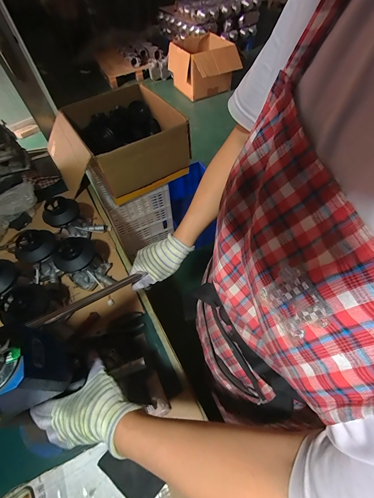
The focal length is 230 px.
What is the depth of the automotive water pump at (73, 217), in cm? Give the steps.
Endpoints: (46, 201), (105, 232)
Physical size: about 21.9 cm
Size in the image = sqrt((105 - 46)^2 + (232 - 201)^2) = 67 px
Distance = focal length * physical size / size in the image = 230 * 21.9 / 67 = 75.2 cm
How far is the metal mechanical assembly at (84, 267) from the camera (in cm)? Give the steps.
Endpoints: (62, 239), (103, 288)
Physical size: about 18.1 cm
Size in the image = sqrt((103 - 62)^2 + (288 - 239)^2) = 64 px
Distance = focal length * physical size / size in the image = 230 * 18.1 / 64 = 65.0 cm
